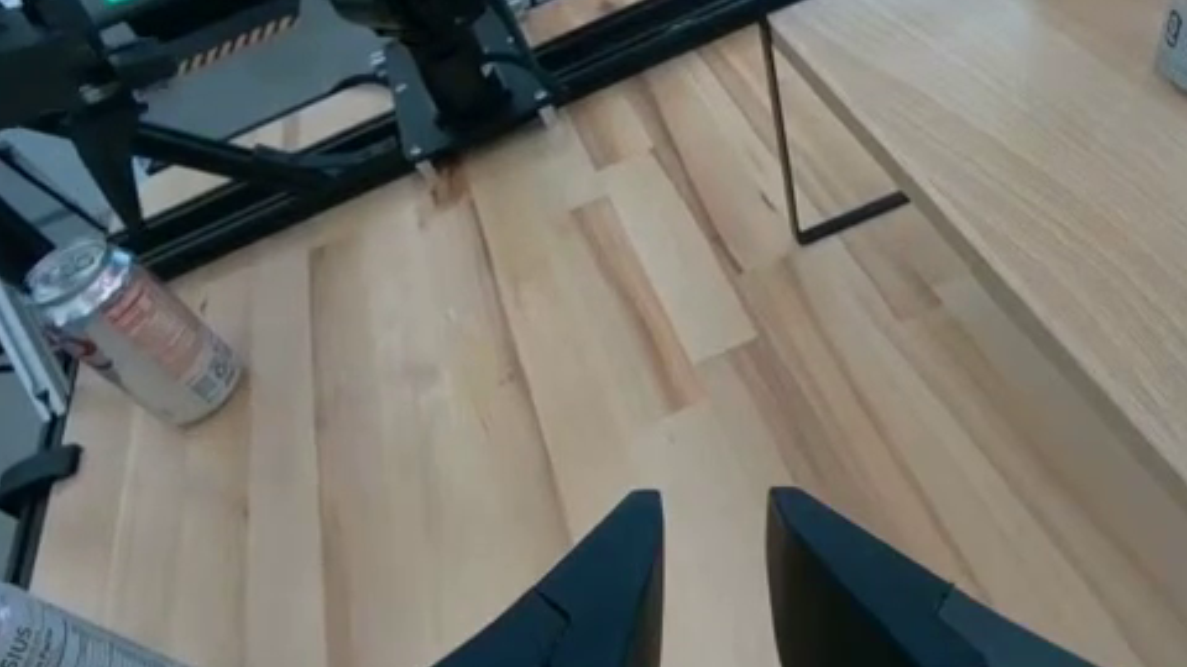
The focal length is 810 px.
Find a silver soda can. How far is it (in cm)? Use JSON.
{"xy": [127, 327], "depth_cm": 47.9}
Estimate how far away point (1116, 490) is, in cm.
35.4
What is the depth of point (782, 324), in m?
0.459
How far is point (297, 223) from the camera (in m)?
0.658
